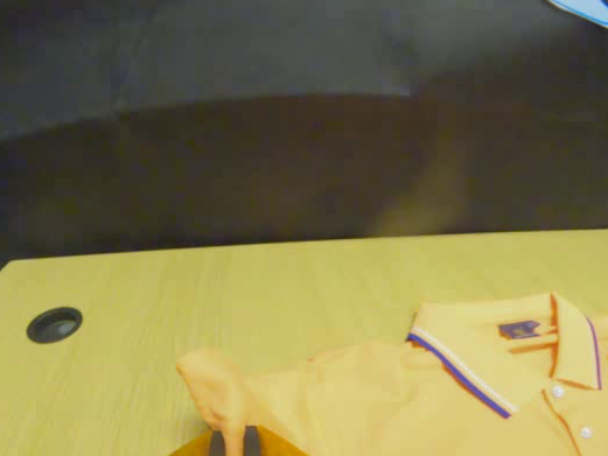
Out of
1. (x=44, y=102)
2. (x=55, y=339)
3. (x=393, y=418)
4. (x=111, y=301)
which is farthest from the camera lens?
(x=44, y=102)

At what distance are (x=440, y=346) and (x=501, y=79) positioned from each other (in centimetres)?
35.1

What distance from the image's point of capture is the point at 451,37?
34.9cm

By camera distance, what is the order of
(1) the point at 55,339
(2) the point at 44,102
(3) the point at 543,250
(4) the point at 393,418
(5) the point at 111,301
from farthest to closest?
1. (3) the point at 543,250
2. (2) the point at 44,102
3. (5) the point at 111,301
4. (1) the point at 55,339
5. (4) the point at 393,418

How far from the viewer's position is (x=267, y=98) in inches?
14.64

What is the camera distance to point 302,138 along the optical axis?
392 millimetres

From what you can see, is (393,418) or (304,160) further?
(304,160)

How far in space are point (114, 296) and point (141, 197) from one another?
0.158m

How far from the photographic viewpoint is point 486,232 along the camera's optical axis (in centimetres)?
45.5

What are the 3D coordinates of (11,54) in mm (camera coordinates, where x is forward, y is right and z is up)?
(308, -338, 266)

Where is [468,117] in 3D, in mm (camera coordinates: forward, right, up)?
(389, 195, 148)

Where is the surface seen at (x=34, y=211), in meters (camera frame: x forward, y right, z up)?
(0.396, -0.347, 0.035)

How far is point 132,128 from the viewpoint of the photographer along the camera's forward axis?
0.371 m

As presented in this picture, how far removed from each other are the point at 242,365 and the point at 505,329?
8.40 inches

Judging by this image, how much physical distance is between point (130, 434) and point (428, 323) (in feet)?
0.740

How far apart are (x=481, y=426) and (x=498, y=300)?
0.517 feet

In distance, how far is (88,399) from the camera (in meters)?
0.183

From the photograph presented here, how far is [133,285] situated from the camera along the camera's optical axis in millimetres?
316

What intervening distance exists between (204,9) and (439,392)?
0.439 m

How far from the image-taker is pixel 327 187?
41.8 centimetres

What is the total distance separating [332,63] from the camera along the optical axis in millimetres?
360

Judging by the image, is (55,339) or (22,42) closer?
(55,339)

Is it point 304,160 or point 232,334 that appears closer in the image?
point 232,334
